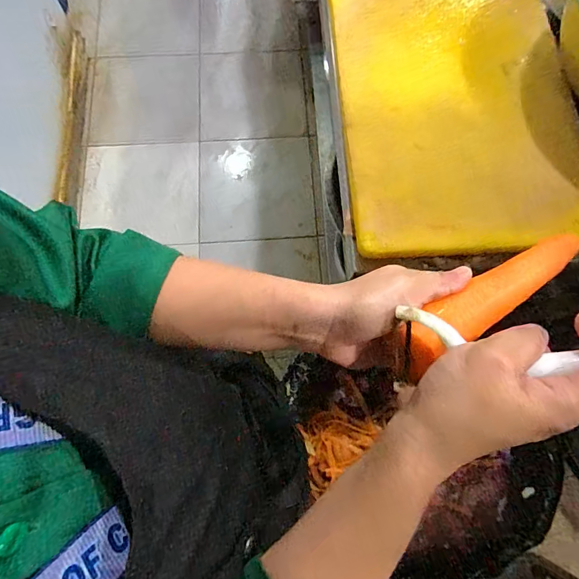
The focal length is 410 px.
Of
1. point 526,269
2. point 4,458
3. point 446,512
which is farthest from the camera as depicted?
point 446,512

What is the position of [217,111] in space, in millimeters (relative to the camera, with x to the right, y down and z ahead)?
(-273, -683, 1556)

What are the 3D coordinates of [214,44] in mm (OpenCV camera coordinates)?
(-316, -1039, 1725)

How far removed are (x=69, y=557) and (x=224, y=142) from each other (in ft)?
5.101

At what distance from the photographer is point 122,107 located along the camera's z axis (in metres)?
1.704

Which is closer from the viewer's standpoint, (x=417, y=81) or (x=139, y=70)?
(x=417, y=81)

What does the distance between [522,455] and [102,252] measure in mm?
810

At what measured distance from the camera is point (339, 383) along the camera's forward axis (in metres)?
0.798

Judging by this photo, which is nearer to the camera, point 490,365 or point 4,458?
point 4,458

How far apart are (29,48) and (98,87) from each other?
370 millimetres

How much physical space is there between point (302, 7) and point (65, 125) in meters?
0.944

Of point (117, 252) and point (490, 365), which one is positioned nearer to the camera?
point (490, 365)

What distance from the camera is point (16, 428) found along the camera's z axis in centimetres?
17.0

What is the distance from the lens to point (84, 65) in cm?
156.5

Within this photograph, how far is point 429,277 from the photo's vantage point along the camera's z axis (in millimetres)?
275

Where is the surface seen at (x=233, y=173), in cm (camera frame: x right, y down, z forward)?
(-21.3, -44.2, 155.1)

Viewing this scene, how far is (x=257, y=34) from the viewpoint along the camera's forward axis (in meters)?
1.664

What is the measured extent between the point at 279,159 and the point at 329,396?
1.024 meters

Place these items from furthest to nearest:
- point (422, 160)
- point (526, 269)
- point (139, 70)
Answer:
point (139, 70), point (422, 160), point (526, 269)

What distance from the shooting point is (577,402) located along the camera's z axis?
0.678 feet

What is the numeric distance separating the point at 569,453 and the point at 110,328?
1448 mm

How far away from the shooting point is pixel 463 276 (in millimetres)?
282

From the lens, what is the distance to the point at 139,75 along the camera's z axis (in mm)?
1699
